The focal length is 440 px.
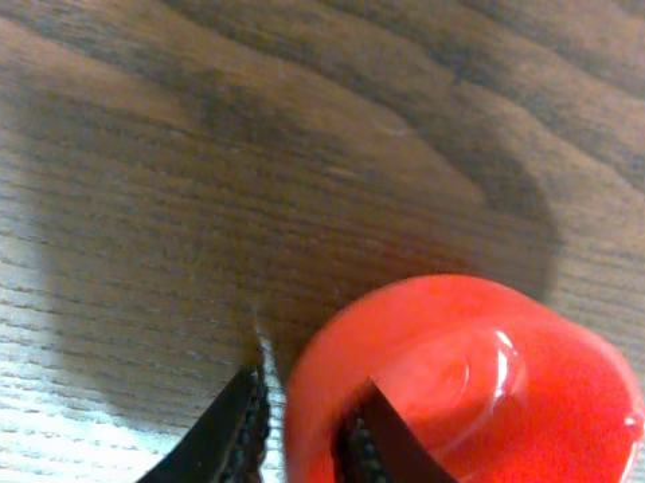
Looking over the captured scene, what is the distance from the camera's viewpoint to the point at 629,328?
114 millimetres

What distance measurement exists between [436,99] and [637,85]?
0.045 metres

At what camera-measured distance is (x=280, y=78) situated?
0.264ft

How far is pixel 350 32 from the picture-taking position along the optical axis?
0.081 m

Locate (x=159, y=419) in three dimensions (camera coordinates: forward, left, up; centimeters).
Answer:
(9.6, 3.7, -4.0)

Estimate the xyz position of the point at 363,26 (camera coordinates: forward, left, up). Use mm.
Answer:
(81, -7, 40)

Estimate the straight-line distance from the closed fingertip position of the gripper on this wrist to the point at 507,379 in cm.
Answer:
4.6

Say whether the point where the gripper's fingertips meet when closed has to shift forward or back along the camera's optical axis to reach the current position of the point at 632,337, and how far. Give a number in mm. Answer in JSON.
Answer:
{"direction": "forward", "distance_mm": 20}

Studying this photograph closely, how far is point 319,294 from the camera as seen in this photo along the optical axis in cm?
9.5

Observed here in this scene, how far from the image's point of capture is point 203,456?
6.1 cm

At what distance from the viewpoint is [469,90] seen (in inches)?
3.47

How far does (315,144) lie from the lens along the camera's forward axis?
0.085 meters

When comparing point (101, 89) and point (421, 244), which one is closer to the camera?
point (101, 89)

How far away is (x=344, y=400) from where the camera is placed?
7.9 cm

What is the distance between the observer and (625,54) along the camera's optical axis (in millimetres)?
93

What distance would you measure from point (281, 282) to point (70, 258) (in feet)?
0.137

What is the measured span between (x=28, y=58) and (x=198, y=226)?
40 millimetres

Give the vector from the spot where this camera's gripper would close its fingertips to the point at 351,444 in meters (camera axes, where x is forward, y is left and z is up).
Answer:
(-0.022, -0.010, 0.000)

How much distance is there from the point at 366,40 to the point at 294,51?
0.045 feet

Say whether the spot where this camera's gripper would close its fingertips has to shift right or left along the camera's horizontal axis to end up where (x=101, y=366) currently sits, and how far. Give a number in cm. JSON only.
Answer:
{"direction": "left", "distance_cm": 4.1}

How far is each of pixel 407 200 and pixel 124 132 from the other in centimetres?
5.7

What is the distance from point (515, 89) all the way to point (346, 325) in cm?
5.9

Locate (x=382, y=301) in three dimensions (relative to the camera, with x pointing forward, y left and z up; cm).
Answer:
(9.2, -1.2, -1.3)
